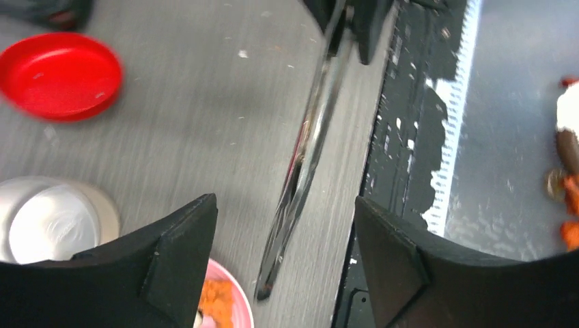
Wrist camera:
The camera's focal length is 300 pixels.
Estimate depth: pixel 513,63. Reply in plain English. Roughly 449mm from the viewpoint.
Estimate depth: the steel bowl seen at 48,219. Reply in plain English. Roughly 318mm from the viewpoint.
Estimate depth: pixel 71,91. Reply in plain English. Roughly 328mm from the viewpoint.
Estimate depth: pixel 473,212. Reply in plain English. Roughly 417mm from the viewpoint.
Estimate depth: pixel 438,23. Reply in plain English. Roughly 431mm from the viewpoint.
Estimate depth: pixel 537,210. Reply in plain English. Roughly 436mm from the viewpoint.
Estimate, in the real 3D scene, the distance from pixel 468,264 to the steel bowl seen at 48,219. Reply in plain English. It's about 397mm.
